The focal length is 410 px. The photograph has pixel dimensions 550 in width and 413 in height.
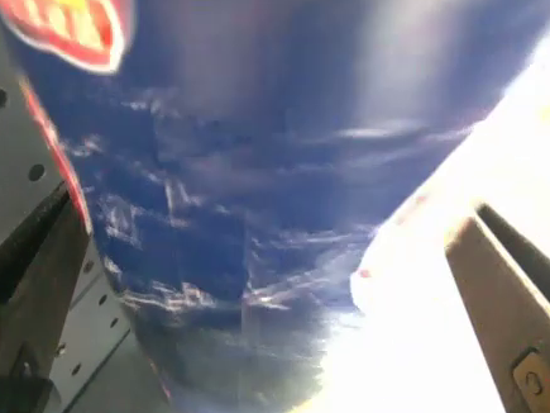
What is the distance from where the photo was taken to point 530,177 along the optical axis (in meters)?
0.306

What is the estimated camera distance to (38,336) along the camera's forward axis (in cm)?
8.1

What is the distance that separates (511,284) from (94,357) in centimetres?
16.0

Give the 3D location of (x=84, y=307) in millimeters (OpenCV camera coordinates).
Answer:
(-75, 40, 156)

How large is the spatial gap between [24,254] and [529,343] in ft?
0.336

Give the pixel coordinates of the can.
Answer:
[244, 190]

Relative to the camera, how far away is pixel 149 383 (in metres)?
0.179

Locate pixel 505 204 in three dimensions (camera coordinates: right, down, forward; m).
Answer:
(0.148, -0.001, 0.285)

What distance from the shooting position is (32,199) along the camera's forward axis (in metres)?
0.115

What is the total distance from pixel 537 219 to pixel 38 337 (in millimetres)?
289

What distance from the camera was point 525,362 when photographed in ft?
0.278

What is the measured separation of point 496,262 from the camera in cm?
9.3

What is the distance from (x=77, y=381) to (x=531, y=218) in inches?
10.84

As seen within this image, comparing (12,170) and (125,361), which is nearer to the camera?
(12,170)

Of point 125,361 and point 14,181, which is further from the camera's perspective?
point 125,361

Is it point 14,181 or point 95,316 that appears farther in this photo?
point 95,316

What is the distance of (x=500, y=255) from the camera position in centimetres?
9.2

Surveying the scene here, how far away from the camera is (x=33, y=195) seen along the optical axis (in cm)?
11.4
